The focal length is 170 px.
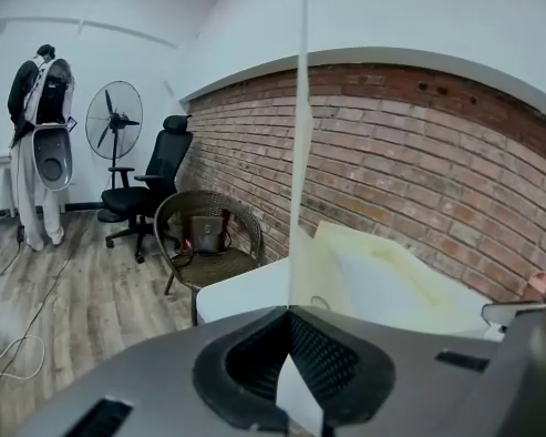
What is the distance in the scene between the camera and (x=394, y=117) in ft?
1.557

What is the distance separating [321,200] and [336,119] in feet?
1.194

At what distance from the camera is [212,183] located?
1.359m

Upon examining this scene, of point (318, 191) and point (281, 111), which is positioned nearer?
point (318, 191)

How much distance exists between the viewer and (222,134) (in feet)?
4.061

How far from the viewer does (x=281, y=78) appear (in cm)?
80.9

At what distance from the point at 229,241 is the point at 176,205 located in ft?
1.152

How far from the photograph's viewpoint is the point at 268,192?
0.923m

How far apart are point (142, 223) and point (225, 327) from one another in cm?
156.3

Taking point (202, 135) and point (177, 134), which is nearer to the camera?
point (177, 134)

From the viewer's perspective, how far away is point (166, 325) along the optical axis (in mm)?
774

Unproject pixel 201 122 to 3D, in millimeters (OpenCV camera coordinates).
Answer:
(-745, -980, 1522)

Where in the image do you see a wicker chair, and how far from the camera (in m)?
[205, 235], 0.873 m

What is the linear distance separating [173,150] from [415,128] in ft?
5.376

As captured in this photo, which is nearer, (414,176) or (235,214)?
(414,176)

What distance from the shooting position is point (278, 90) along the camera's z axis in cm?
83.4

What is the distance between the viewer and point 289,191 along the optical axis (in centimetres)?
82.5

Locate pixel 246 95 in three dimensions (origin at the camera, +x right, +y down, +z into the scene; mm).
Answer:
(-197, -862, 1026)
